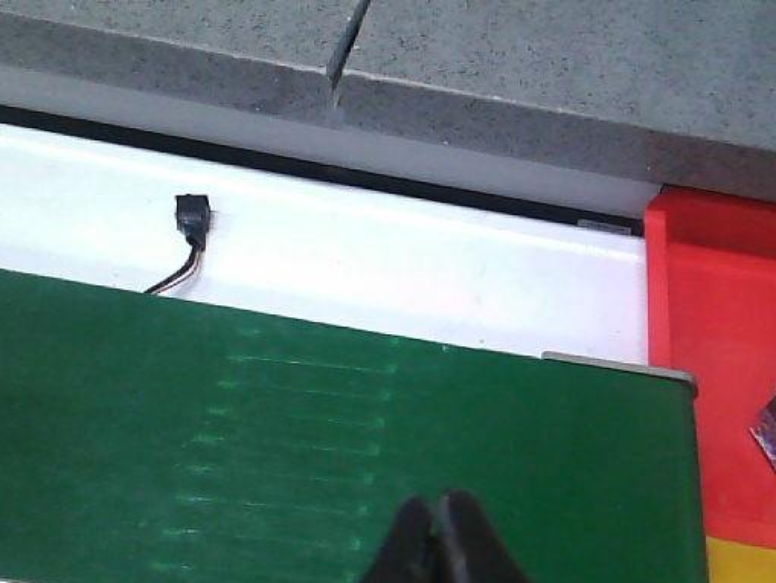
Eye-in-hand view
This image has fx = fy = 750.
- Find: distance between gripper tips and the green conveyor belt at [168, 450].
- 246 mm.
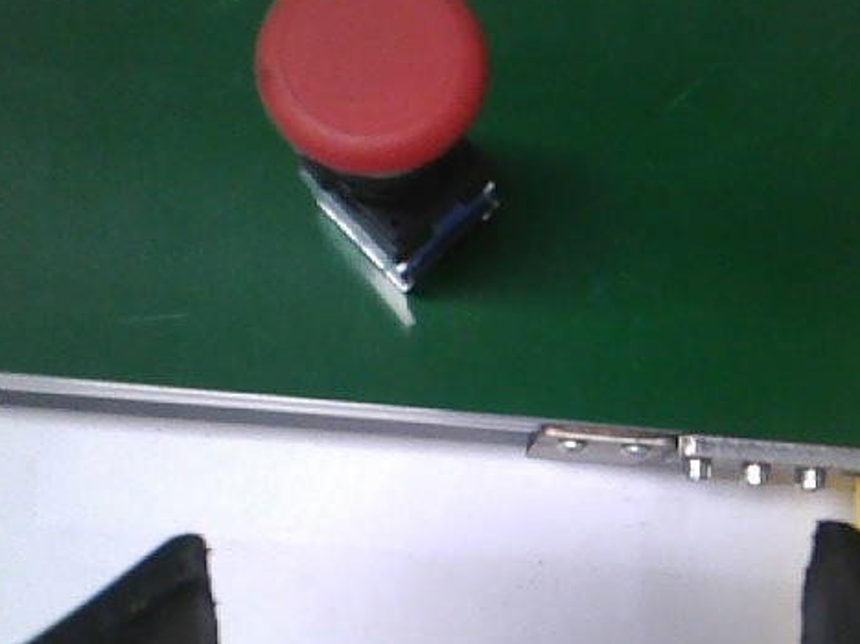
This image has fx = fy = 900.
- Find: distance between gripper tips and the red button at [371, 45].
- 92 mm.
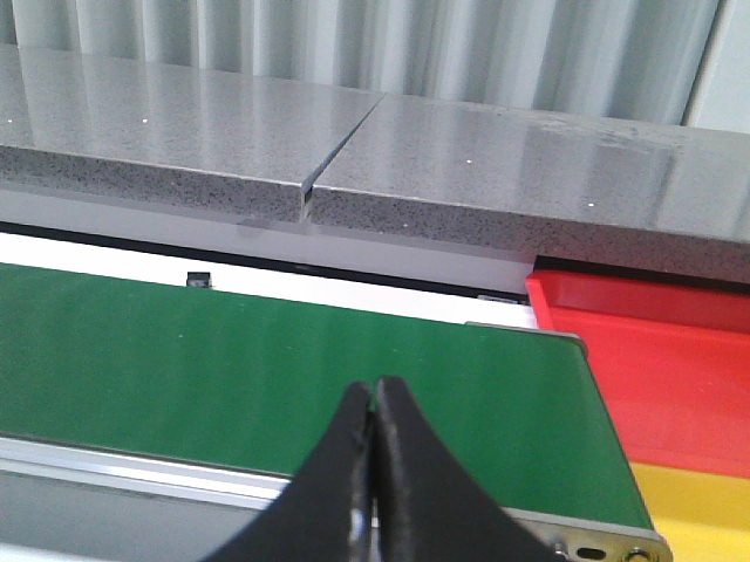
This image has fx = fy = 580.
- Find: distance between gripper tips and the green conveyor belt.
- 209 mm.
